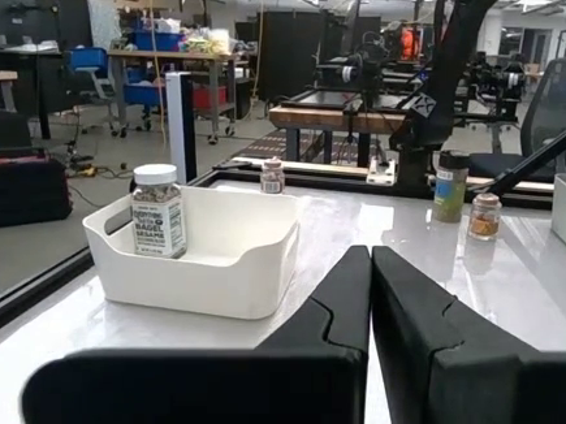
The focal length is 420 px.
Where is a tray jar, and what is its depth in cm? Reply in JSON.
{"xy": [156, 211], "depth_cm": 37.4}
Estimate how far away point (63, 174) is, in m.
2.611
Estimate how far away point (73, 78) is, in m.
4.213
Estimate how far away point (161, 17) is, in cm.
441.6
